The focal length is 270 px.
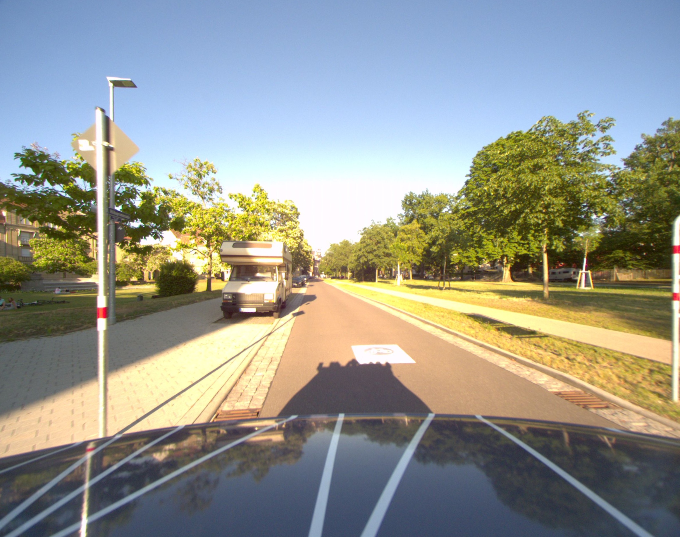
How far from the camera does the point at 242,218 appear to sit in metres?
19.0

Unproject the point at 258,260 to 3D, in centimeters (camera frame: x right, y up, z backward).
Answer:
(-284, 25, -934)

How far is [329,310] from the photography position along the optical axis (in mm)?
12177

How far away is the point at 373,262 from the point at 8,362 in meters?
35.1

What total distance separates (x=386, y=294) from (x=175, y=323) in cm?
1820

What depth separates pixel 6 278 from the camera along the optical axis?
125 ft

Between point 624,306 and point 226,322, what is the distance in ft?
58.2

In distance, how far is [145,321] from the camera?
892 centimetres

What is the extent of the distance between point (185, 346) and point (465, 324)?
884cm

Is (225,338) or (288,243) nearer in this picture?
(225,338)

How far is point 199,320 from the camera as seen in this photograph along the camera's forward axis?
936 centimetres

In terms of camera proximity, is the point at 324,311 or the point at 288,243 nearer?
the point at 324,311

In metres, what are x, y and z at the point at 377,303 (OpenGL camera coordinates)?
(2.40, -2.26, -17.08)

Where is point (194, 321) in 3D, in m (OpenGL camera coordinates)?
(-5.02, -1.85, -9.10)

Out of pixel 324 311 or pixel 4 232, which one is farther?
pixel 4 232

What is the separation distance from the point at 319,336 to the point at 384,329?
9.03 ft

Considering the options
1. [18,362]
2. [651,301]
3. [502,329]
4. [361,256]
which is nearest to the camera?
[18,362]

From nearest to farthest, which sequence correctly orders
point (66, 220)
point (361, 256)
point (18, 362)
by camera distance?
point (18, 362)
point (66, 220)
point (361, 256)

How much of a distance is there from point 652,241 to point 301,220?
58973 millimetres

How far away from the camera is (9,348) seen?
18.2ft

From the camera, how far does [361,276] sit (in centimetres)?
5177

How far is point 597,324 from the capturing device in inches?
312

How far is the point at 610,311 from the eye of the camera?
10619 millimetres
